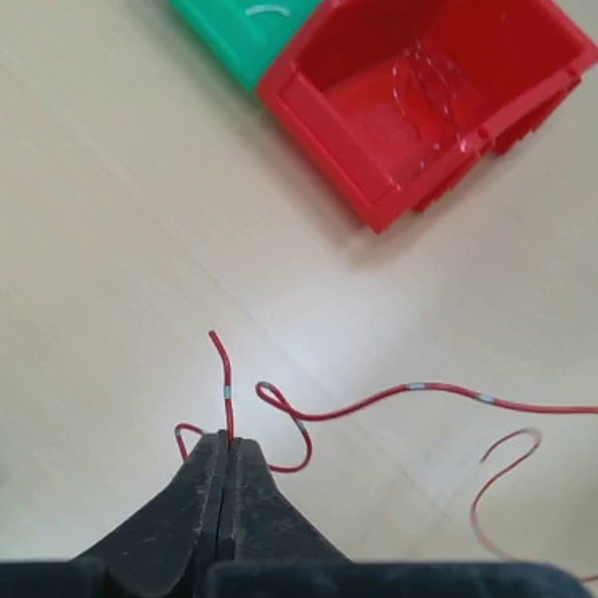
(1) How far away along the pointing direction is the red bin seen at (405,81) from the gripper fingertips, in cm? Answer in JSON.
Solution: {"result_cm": 36.2}
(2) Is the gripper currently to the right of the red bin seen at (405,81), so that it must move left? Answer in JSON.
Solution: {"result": false}
